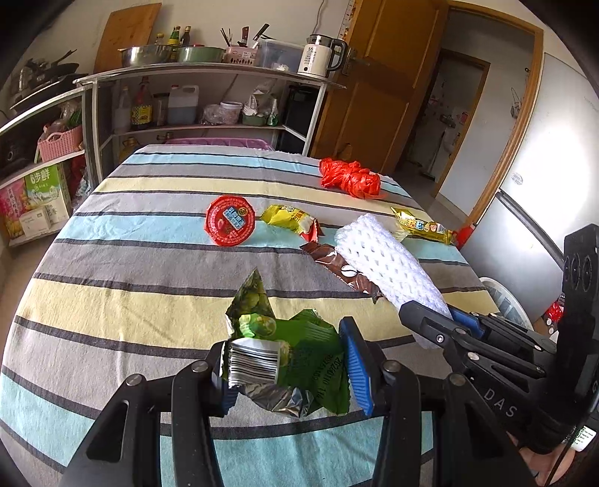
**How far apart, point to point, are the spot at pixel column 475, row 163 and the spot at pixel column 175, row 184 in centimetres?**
271.4

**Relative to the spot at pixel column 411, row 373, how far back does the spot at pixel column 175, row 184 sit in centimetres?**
19.6

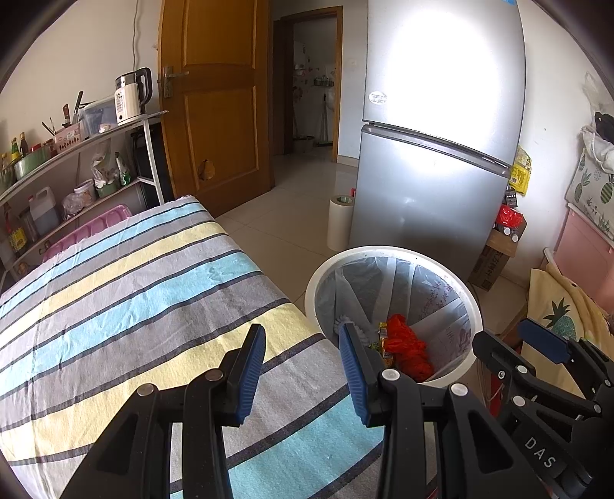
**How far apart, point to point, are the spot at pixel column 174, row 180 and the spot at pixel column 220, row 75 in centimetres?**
65.2

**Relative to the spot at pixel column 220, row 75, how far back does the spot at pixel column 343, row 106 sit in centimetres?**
109.2

